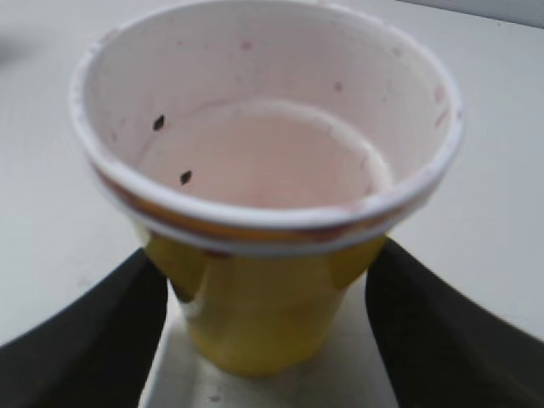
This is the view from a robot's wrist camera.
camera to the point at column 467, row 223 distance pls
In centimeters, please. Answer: about 16.1 centimeters
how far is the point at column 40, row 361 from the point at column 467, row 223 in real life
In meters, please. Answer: about 0.147 meters
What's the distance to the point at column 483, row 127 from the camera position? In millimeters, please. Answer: about 201 millimeters
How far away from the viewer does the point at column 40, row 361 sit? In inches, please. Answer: about 2.6 inches
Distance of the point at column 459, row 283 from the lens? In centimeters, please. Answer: about 14.3 centimeters
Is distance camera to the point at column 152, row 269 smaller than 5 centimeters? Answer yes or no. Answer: no
